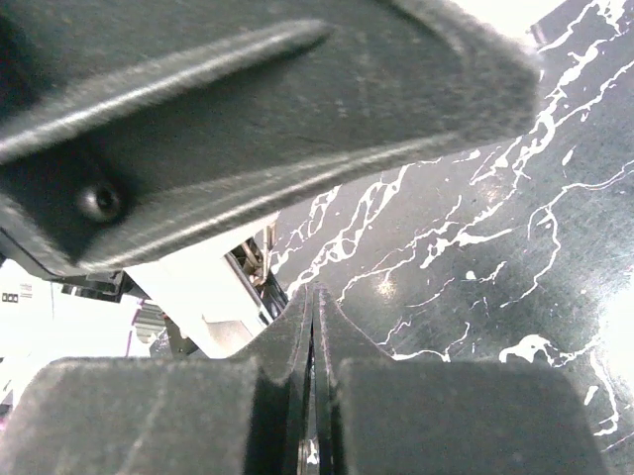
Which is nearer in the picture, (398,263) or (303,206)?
(398,263)

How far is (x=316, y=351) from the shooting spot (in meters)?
0.084

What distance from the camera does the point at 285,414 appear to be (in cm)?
4.8

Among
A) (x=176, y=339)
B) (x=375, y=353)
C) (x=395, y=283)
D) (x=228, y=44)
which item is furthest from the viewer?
(x=176, y=339)

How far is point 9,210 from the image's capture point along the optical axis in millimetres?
55

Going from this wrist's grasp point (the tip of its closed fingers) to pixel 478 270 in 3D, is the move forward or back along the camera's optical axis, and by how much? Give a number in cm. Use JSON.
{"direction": "forward", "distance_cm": 10.7}

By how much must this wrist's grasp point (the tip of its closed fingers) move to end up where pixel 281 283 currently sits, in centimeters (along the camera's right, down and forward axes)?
(-3.2, 2.0, 21.5)

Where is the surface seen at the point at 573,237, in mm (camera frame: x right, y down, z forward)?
(152, -3, 228)

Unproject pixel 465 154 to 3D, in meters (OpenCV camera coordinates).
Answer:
(0.110, -0.064, 0.288)

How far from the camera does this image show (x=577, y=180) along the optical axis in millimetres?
236

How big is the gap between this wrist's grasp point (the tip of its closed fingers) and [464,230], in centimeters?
16.3

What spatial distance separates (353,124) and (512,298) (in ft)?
0.719

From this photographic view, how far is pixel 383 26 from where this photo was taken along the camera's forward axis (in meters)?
0.050

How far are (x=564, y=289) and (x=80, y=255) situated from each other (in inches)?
9.58

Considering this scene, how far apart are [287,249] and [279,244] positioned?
0.013m

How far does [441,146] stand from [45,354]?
2.650 ft

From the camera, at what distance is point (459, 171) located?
0.287 meters

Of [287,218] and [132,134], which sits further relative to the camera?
[287,218]

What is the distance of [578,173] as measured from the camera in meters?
0.237

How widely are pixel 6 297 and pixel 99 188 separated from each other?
0.779 meters

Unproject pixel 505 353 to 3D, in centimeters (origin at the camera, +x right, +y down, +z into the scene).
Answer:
(11.3, 6.8, 23.2)

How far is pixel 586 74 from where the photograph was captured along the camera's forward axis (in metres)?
0.252

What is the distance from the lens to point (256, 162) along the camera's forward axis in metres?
0.065

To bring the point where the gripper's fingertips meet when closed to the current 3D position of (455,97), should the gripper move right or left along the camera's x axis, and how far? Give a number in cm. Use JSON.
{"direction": "right", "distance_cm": 2.2}

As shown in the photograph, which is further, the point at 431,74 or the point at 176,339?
the point at 176,339

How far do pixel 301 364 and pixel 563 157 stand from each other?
0.806ft

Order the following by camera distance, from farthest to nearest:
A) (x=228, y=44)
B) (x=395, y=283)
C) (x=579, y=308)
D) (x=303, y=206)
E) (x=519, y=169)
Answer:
(x=303, y=206) > (x=395, y=283) > (x=519, y=169) > (x=579, y=308) > (x=228, y=44)
